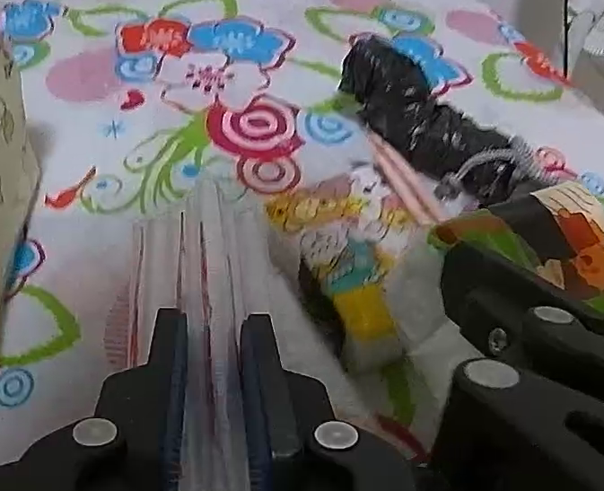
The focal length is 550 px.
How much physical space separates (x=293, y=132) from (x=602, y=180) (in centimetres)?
17.5

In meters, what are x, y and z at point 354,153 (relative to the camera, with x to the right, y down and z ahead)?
(0.026, -0.044, 0.269)

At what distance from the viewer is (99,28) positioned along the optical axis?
348 mm

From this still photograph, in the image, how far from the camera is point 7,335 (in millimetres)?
179

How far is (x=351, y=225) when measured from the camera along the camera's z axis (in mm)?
200

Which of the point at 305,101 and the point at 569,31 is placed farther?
the point at 569,31

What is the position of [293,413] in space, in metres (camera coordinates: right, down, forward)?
(-0.001, 0.026, 0.084)

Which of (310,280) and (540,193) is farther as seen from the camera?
(310,280)

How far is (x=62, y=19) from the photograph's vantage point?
357 millimetres

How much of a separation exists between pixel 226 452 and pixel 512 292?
0.215ft

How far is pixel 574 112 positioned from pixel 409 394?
0.237m

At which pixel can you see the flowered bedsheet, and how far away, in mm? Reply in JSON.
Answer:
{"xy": [166, 60], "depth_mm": 318}

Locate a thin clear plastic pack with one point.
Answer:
[211,240]

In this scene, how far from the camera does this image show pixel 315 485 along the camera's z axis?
73mm

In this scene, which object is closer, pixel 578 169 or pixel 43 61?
pixel 578 169

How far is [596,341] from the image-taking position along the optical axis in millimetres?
79

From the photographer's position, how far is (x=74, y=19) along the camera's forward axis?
0.355m

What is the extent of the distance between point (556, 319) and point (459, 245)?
42 millimetres

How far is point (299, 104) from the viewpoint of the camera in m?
0.294
